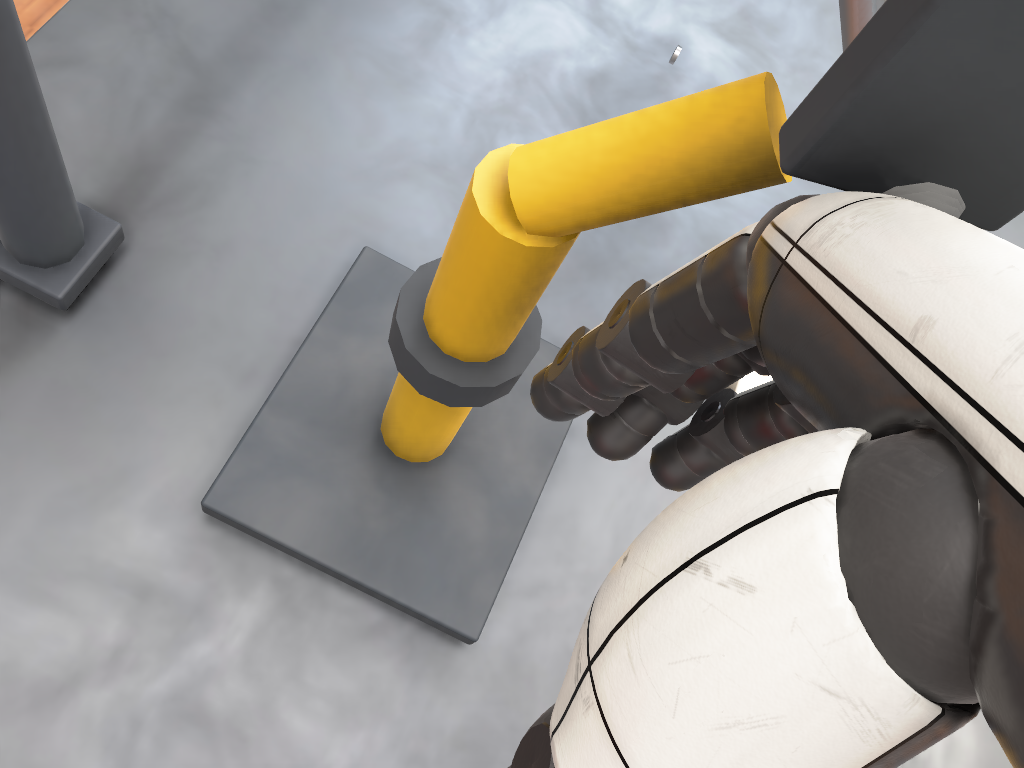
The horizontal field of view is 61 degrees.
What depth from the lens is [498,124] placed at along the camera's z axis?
543 millimetres

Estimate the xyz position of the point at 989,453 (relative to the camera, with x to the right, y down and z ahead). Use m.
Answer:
(0.050, 0.007, 0.091)

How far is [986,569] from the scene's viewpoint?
8.7cm

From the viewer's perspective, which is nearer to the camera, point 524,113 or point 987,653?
point 987,653

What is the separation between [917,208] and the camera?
0.450 feet

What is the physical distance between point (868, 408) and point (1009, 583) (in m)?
0.033

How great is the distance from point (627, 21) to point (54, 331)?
425mm

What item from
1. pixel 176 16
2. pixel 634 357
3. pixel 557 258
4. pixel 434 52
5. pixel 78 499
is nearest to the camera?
pixel 634 357

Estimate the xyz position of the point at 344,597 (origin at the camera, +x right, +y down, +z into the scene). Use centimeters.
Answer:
(-7.9, 10.0, 40.8)

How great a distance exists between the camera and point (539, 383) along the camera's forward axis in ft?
0.909

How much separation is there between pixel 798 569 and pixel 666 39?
0.585m

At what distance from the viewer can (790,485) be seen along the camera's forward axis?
0.337 feet

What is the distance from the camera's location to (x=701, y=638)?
0.341 feet

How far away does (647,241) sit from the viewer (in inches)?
21.21

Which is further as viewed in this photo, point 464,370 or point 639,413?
point 464,370

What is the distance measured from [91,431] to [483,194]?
0.848 feet

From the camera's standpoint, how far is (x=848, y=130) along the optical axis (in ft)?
0.510

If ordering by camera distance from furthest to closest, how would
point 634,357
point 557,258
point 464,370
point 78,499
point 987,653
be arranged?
point 78,499 → point 464,370 → point 557,258 → point 634,357 → point 987,653

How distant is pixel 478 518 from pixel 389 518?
4.3 cm

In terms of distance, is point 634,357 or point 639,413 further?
point 639,413

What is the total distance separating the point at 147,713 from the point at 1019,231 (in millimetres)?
641

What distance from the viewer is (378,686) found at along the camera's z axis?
1.301 ft

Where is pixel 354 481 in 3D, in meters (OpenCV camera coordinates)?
(-0.074, 0.046, 0.409)
